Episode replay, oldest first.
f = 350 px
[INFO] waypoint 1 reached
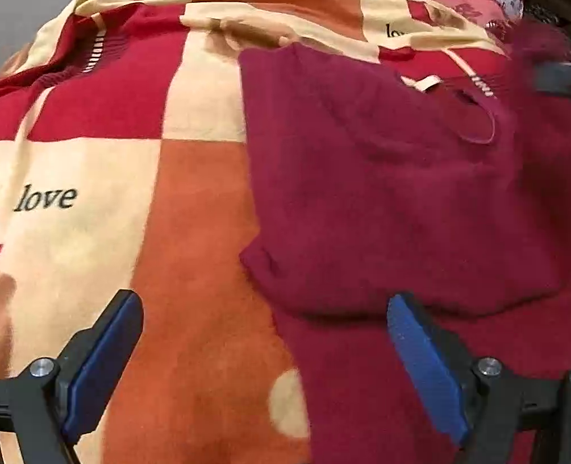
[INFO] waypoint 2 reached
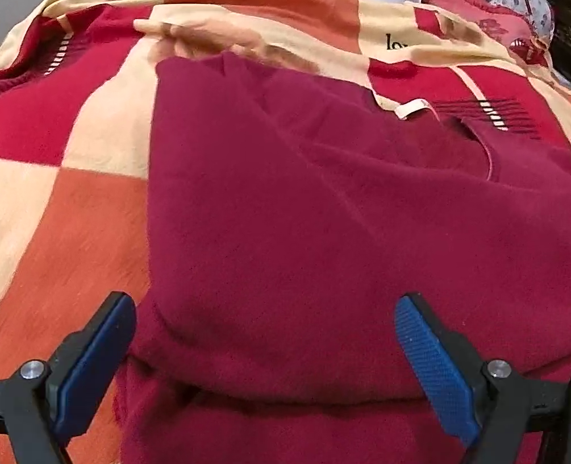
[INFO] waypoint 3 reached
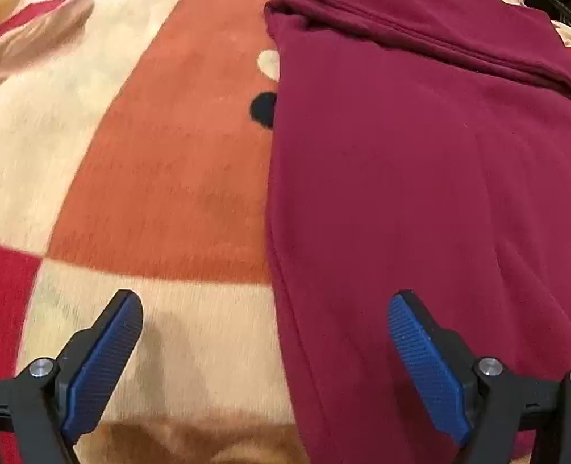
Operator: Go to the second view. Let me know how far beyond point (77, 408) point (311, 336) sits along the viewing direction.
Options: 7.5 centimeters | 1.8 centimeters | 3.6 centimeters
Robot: 7.5 centimeters
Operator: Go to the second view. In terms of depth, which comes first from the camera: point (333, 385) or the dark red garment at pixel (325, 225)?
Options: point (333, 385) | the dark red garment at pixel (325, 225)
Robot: point (333, 385)
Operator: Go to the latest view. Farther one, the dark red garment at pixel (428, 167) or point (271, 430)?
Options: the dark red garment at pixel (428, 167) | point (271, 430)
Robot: the dark red garment at pixel (428, 167)
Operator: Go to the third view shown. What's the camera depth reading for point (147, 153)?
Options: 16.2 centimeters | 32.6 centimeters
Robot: 16.2 centimeters
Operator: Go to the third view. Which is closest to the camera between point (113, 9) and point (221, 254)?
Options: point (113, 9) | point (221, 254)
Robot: point (221, 254)
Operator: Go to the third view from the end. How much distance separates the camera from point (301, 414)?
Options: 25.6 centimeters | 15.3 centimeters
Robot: 15.3 centimeters
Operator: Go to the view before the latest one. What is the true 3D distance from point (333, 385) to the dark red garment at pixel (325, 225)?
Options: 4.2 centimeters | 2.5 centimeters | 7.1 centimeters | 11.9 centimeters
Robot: 7.1 centimeters
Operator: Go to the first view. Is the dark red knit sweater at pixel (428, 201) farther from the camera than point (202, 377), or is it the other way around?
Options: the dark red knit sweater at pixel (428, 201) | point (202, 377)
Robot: the dark red knit sweater at pixel (428, 201)
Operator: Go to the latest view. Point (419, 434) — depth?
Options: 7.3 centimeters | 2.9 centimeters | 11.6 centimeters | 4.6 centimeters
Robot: 11.6 centimeters
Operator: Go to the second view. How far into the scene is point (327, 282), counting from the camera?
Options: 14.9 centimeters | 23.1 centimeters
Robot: 14.9 centimeters
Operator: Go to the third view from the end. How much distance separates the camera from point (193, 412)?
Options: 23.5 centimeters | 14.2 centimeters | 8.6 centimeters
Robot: 14.2 centimeters
